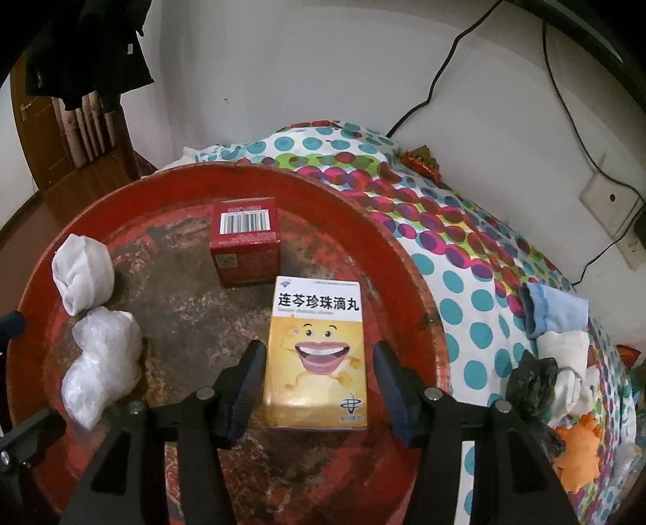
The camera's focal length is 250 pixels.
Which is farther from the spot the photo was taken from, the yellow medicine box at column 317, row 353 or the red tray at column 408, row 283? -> The red tray
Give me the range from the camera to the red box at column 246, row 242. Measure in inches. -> 5.6 inches
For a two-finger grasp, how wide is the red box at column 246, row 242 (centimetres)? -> 4.3 centimetres
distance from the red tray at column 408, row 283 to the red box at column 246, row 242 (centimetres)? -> 10.4 centimetres
